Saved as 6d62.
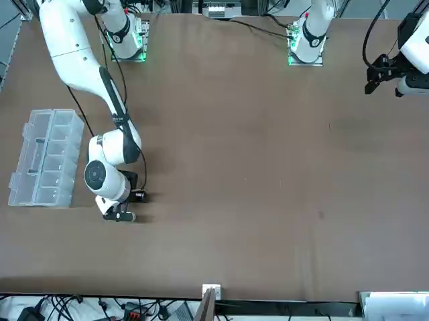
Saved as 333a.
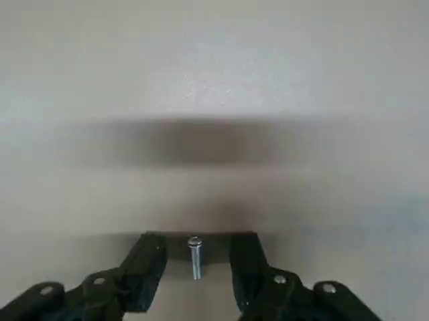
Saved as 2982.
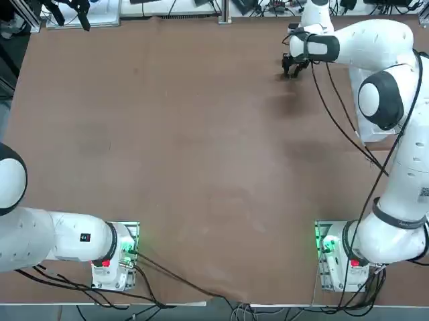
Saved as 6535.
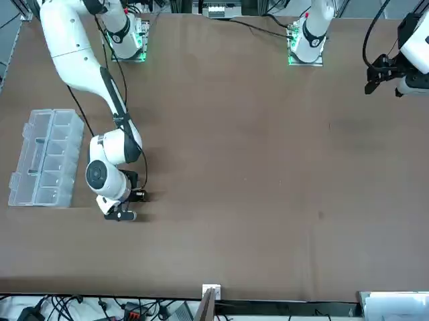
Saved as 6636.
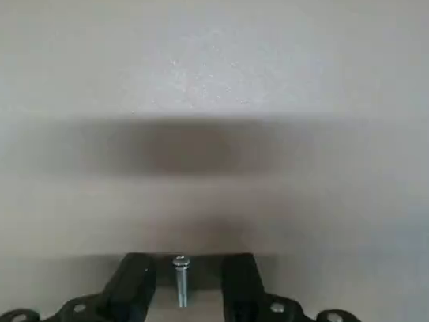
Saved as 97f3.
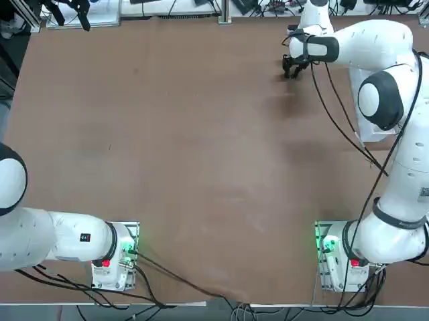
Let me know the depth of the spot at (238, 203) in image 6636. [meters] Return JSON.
{"estimate_m": 0.157}
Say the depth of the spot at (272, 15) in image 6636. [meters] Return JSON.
{"estimate_m": 0.146}
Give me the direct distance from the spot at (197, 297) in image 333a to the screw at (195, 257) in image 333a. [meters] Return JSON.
{"estimate_m": 0.031}
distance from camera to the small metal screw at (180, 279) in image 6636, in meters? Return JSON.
{"estimate_m": 0.156}
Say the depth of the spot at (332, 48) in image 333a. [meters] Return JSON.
{"estimate_m": 0.145}
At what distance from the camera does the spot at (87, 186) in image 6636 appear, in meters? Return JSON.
{"estimate_m": 0.154}
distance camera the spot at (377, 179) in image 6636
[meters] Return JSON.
{"estimate_m": 0.157}
